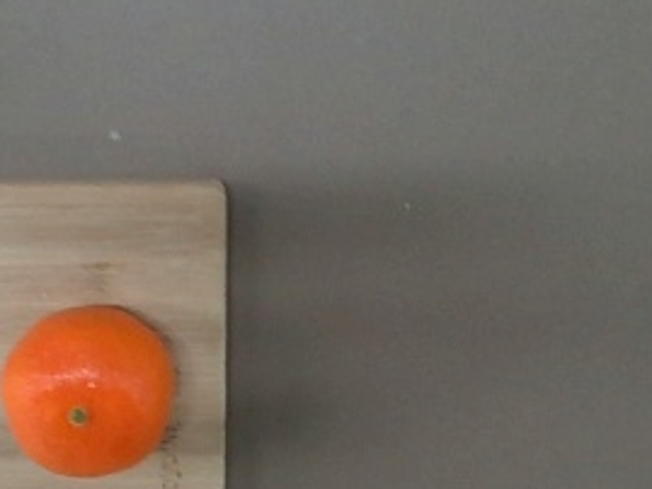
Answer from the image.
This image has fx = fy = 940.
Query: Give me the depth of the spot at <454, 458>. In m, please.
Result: 0.470
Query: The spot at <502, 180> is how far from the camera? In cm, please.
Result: 44.3
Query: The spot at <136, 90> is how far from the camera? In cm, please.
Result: 41.3
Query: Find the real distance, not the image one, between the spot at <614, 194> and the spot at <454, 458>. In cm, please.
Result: 14.4
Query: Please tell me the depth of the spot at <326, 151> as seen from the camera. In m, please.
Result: 0.429
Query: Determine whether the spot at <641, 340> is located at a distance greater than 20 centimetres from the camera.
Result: yes
